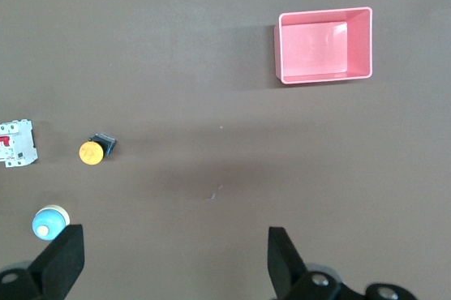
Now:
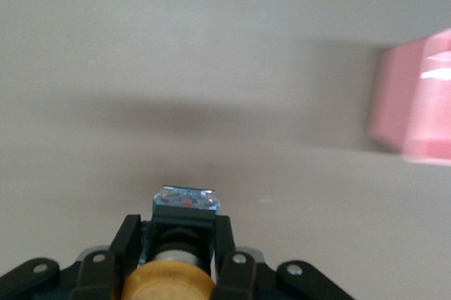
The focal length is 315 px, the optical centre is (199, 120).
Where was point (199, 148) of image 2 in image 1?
[177, 103]
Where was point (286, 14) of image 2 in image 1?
[211, 18]
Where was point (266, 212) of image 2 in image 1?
[223, 135]
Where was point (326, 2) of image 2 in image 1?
[232, 7]
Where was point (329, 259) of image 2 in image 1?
[268, 159]
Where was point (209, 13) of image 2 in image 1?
[168, 26]
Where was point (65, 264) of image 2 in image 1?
[113, 183]
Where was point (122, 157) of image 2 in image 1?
[135, 115]
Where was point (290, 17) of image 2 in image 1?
[214, 20]
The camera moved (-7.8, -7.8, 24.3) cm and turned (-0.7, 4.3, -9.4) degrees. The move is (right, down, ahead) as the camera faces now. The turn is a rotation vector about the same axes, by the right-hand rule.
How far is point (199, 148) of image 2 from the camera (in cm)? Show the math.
In image 1: (177, 103)
Lens distortion: small
Without the rotation = (177, 103) rotated by (0.7, -4.3, 9.4) degrees = (157, 94)
Disparity in y = 94 - 148 = -54 px
Pixels from centre = 94 - 120 = -26 px
Depth = (focal length * move down - pixels from centre * move ahead) / disparity = (315 * (-7.8) - (-26) * 24.3) / (-54) = (-2457 - (-631.8)) / (-54) = -1825.2 / (-54) = 33.8 cm
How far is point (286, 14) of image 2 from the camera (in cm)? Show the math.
In image 1: (211, 18)
Lens distortion: small
Without the rotation = (211, 18) rotated by (0.7, -4.3, 9.4) degrees = (204, 15)
Disparity in x = 204 - 286 = -82 px
Pixels from centre = 204 - 199 = 5 px
Depth = (focal length * move right - pixels from centre * move ahead) / disparity = (315 * (-7.8) - 5 * 24.3) / (-82) = (-2457 - 121.5) / (-82) = -2578.5 / (-82) = 31.4 cm
